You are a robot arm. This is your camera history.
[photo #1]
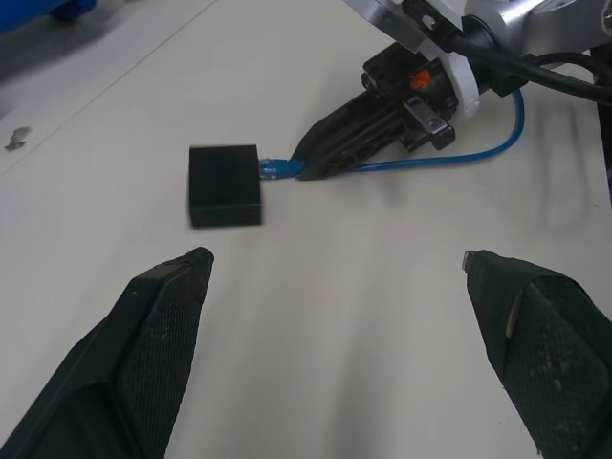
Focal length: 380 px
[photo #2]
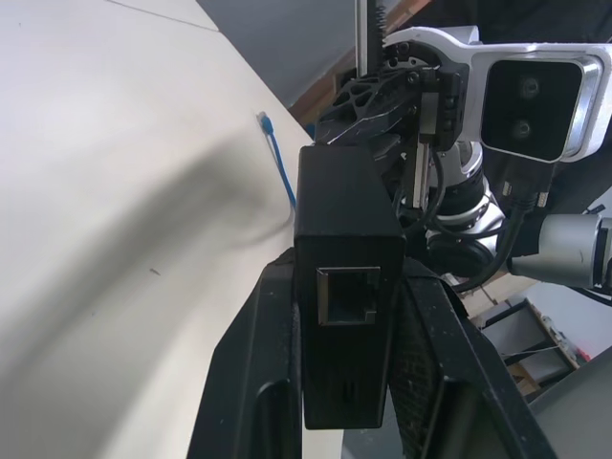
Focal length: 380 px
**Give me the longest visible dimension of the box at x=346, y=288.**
7.0 centimeters

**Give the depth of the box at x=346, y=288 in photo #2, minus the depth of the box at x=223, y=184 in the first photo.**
-16.6 centimeters

